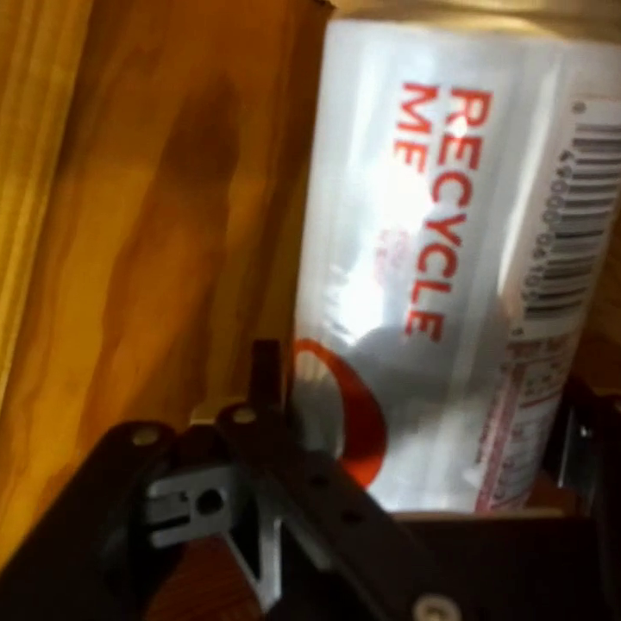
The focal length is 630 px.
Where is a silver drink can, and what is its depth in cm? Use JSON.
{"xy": [455, 241], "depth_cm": 11.0}
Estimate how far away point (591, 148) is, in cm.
10.5
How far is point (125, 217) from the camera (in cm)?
22.1
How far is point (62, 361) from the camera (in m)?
0.230
